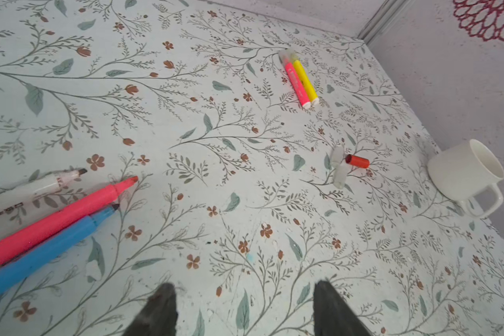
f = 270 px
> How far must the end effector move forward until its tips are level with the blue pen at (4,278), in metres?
0.070 m
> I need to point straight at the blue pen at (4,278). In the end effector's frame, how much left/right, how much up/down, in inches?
left: 6.7 in, down: 3.0 in
